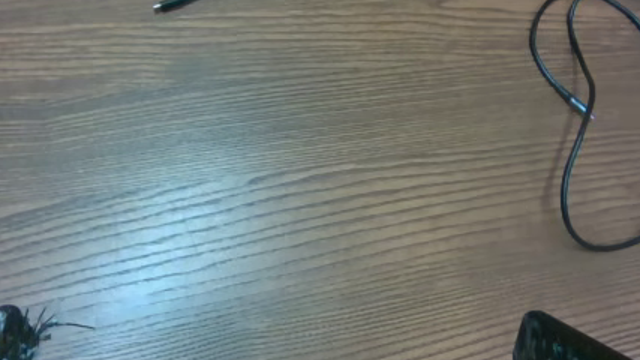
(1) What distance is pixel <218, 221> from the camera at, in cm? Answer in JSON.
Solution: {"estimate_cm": 39.8}
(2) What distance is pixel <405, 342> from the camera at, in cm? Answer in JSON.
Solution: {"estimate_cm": 40.2}
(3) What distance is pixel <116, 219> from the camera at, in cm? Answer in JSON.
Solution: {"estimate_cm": 38.0}
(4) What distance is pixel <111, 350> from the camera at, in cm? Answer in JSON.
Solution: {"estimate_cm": 35.5}
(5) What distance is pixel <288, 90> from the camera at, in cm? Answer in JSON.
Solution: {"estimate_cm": 44.3}
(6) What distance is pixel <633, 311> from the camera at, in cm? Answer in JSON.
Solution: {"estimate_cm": 45.1}
